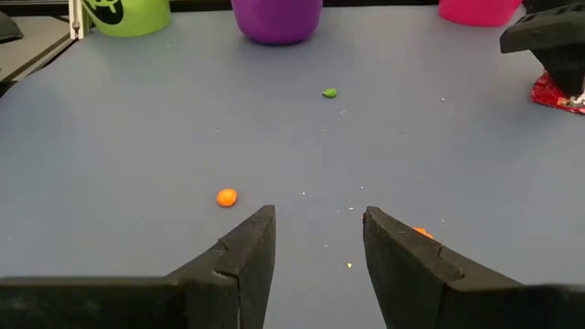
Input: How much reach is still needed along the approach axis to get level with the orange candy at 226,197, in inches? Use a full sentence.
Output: Along the gripper's pointing direction, the orange candy at 226,197 lies ahead of the fingertips by 3.7 inches.
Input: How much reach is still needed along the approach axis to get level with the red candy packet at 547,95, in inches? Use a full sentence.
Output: Along the gripper's pointing direction, the red candy packet at 547,95 lies ahead of the fingertips by 8.1 inches.
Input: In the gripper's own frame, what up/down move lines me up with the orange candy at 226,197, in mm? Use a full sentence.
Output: The gripper's vertical error to the orange candy at 226,197, expressed in its own frame, is 40 millimetres down.
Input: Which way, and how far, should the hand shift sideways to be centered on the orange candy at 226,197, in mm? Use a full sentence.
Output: Taken left-right from the claw, the orange candy at 226,197 is located 59 millimetres left.
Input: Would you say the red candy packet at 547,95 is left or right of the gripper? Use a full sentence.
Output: The lateral correction needed for the red candy packet at 547,95 is to the right.
